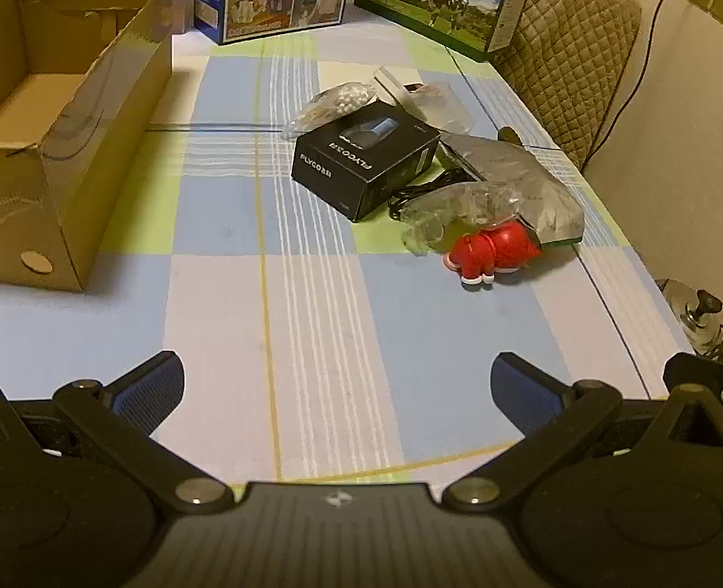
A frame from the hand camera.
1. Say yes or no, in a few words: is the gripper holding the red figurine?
No, it isn't.
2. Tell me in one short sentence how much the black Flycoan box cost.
I can't tell its price from the photo.
3. Length of the straight line joining the checked tablecloth @ (x=288, y=296) and the spot at (x=359, y=447)?
roughly 12.2 centimetres
4. Estimate how far from the lens the spot at (x=309, y=454) is.
Around 27.2 centimetres.
5. What depth would a depth sensor at the camera report for the spot at (x=213, y=464)?
Estimated at 25.5 centimetres.
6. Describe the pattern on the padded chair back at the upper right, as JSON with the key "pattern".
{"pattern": "quilted diamonds"}
